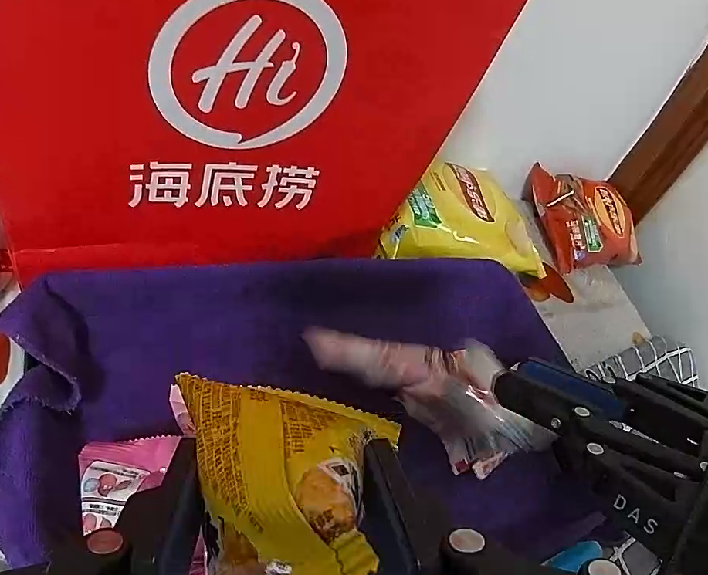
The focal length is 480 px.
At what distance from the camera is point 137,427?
0.695ft

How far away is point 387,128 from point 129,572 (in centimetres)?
21.8

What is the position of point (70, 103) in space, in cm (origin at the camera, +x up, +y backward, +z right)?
(7.7, -15.5, -11.0)

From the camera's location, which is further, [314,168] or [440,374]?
[440,374]

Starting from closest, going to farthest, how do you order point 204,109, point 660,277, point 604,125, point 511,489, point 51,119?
1. point 51,119
2. point 204,109
3. point 511,489
4. point 604,125
5. point 660,277

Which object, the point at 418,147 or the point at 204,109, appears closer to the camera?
the point at 204,109

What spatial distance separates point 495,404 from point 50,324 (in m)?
0.249

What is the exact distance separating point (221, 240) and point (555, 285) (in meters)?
0.347

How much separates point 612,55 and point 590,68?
3.6 centimetres

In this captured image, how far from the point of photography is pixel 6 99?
13.8cm

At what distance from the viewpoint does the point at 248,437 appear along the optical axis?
101 mm

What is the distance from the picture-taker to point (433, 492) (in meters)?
0.248

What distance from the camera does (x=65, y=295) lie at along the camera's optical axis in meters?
0.216

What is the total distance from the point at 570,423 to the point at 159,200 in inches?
8.42

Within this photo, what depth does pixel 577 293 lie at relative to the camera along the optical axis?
46.7cm

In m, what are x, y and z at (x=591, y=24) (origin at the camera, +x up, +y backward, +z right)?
(0.248, -0.356, 0.230)

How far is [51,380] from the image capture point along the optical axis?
0.183 m

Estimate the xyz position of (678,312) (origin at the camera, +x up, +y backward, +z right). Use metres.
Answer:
(-0.022, -0.559, 0.464)

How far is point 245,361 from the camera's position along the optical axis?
0.852 feet

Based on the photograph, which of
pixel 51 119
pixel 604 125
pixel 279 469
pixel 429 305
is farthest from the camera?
pixel 604 125

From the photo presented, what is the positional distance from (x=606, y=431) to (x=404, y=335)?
16.4 centimetres

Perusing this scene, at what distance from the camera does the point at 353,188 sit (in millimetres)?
256

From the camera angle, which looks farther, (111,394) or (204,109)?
(111,394)
